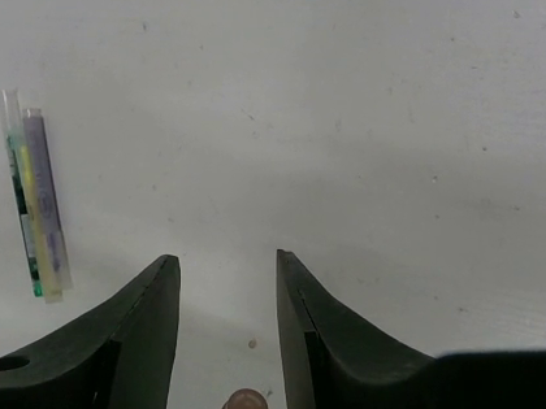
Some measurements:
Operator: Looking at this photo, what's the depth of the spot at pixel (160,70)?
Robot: 261 mm
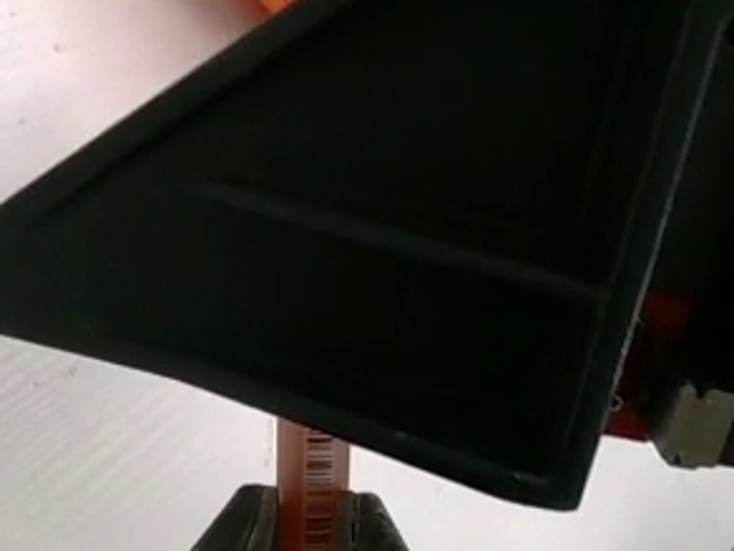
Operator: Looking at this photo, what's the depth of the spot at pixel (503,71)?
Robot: 107 mm
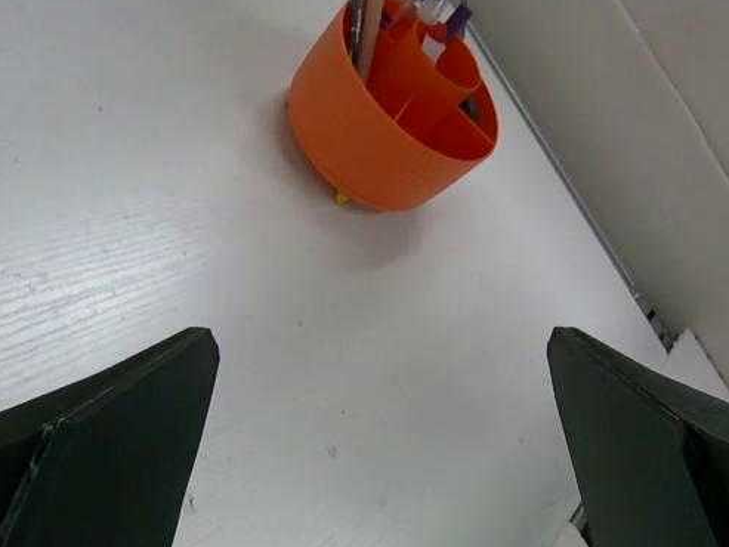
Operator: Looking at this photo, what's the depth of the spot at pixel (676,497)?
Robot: 79 mm
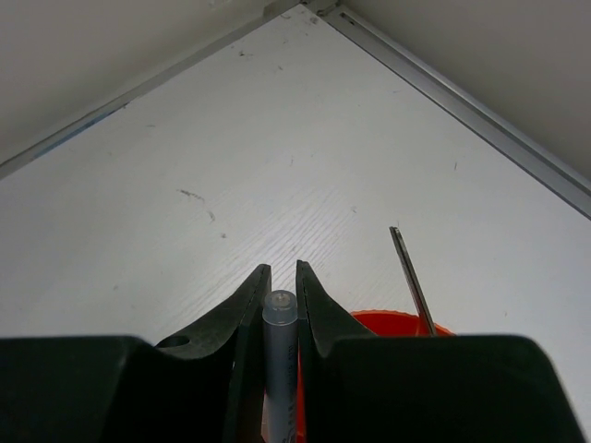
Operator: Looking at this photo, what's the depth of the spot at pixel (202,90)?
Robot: 370 mm
